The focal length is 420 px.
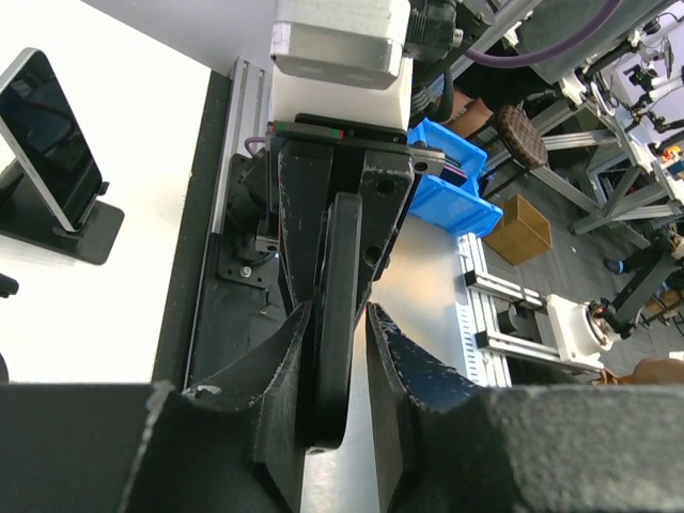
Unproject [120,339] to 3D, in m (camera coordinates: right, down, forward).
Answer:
(-0.224, 0.076, 0.416)

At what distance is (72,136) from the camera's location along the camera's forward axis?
355mm

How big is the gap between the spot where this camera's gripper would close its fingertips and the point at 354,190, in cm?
6.5

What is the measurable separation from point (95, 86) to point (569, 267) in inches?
144.81

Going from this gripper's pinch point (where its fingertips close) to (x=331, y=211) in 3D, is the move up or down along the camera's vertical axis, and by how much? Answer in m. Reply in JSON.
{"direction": "up", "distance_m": 0.032}

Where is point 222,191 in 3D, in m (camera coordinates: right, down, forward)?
(-0.162, -0.095, 0.559)

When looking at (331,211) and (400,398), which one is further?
(331,211)

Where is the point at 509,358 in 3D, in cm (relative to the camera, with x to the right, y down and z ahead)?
(34.8, 20.1, 88.1)

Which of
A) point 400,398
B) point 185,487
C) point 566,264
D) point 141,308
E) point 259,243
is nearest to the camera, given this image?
point 185,487

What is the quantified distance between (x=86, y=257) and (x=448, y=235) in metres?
0.654

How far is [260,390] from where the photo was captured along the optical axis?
75 millimetres

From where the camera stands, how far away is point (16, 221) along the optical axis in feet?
1.293

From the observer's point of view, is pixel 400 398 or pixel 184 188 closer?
pixel 400 398

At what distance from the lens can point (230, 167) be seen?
0.583 m

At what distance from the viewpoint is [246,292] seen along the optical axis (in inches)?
20.46

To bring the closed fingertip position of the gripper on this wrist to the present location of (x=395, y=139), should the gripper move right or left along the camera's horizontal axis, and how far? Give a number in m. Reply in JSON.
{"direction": "right", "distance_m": 0.025}

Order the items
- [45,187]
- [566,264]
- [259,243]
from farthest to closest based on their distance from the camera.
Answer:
[566,264] > [259,243] > [45,187]

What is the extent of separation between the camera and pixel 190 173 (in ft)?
1.800

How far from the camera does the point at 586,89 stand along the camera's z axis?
2.309 meters

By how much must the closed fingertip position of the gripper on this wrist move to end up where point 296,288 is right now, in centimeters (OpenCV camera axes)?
(-1.9, -0.6, 3.7)

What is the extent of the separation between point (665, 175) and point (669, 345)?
183.3 centimetres

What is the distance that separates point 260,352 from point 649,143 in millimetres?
3646

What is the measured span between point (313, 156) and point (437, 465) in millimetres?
140

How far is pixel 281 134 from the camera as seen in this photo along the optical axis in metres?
0.177

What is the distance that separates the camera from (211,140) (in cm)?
59.2

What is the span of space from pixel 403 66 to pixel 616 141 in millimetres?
3512

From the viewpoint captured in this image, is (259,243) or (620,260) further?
(620,260)
